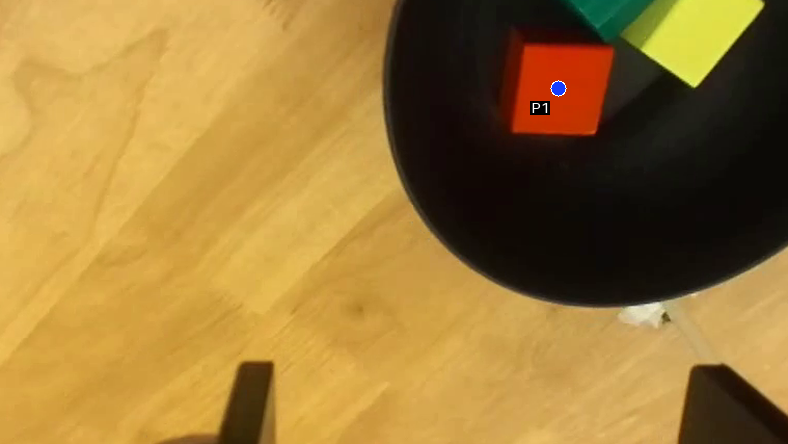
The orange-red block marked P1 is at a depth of 28 cm.
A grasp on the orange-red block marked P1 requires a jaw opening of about 3 cm.
